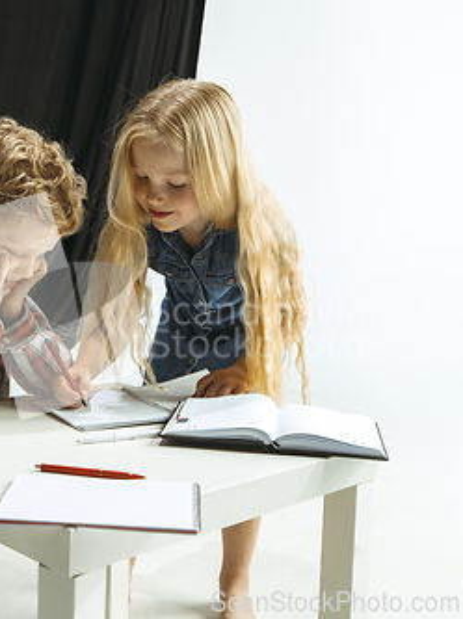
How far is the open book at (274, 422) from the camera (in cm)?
79.8
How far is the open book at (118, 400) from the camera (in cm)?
96.9
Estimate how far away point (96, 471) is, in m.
0.674
